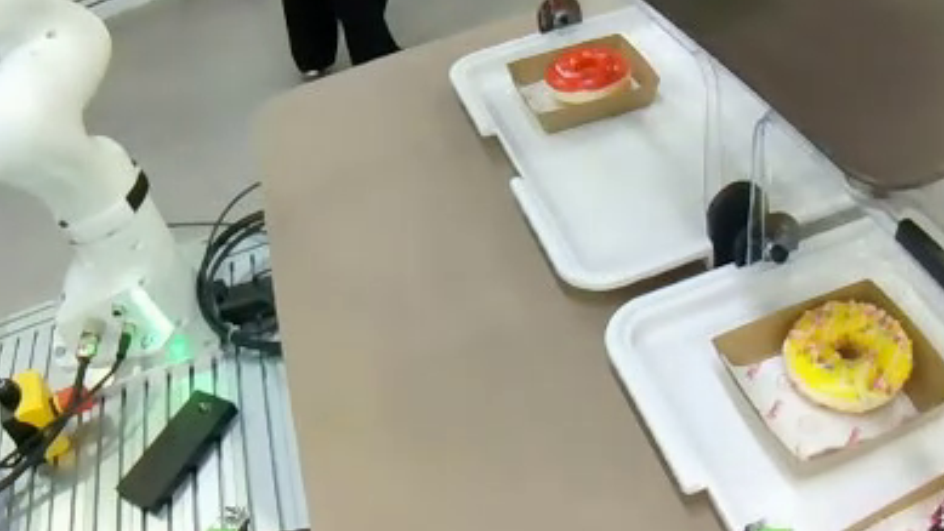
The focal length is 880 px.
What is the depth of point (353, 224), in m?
0.886
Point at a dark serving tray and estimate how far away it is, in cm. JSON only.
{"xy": [908, 47], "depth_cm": 52.1}
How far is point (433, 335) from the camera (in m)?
0.743
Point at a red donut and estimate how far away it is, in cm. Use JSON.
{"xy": [588, 71], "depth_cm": 93.2}
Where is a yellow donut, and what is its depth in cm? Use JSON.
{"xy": [848, 355], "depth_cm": 58.7}
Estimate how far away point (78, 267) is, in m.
0.975
